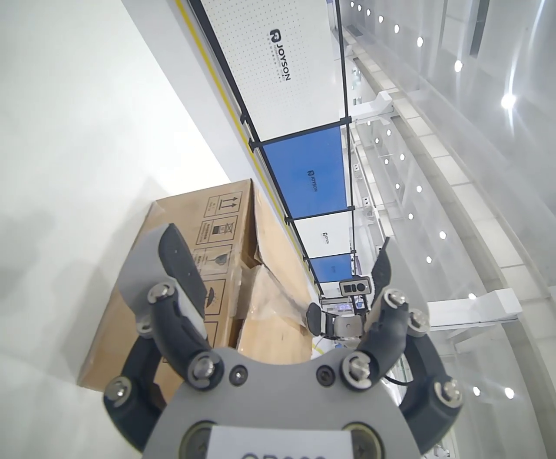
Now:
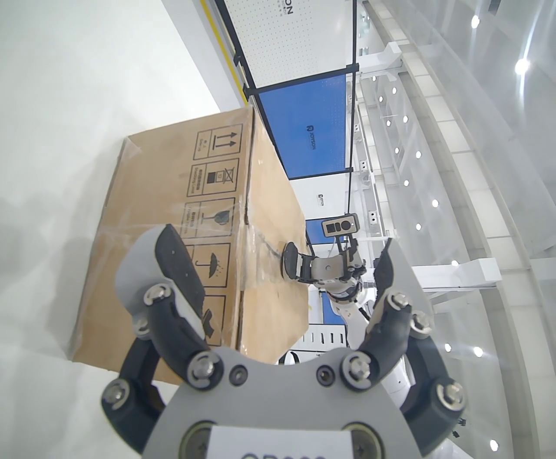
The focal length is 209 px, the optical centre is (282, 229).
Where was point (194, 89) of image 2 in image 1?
[206, 162]
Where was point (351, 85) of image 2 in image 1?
[346, 131]
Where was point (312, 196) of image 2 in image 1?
[316, 234]
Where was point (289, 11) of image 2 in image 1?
[287, 78]
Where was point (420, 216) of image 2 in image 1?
[429, 248]
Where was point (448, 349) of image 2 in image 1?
[477, 393]
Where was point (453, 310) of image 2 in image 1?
[477, 349]
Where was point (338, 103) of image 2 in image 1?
[335, 150]
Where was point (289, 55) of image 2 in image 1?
[288, 113]
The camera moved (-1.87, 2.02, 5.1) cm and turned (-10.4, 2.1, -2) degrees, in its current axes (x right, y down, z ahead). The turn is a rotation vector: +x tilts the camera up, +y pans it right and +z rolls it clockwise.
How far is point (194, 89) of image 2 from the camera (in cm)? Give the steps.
Match in image 1: (206, 162)
Lens distortion: too large to triangulate
Depth ≈ 37.0 cm
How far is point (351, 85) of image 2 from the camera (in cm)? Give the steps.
Match in image 1: (346, 131)
Lens distortion: small
Corrected for the turn = (346, 131) rotated by (10.4, -2.1, 2) degrees = (349, 84)
Disparity in x = 349 − 351 = -2 px, too small to triangulate
Depth ≈ 204.7 cm
